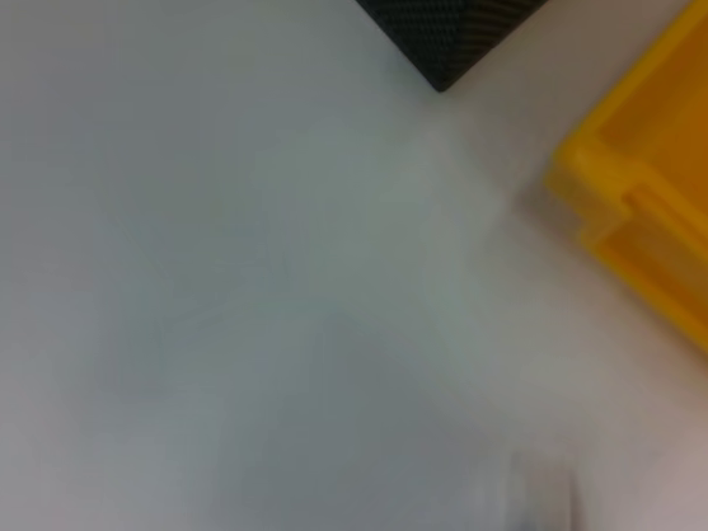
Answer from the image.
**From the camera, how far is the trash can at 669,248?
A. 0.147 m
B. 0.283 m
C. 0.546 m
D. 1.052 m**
A

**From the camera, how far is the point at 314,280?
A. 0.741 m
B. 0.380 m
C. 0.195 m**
C

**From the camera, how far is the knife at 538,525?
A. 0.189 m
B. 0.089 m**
A

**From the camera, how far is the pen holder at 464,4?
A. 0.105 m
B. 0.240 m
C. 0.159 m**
C

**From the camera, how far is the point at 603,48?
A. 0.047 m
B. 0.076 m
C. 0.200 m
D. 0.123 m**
C

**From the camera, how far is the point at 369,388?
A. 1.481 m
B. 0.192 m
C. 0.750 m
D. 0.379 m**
B

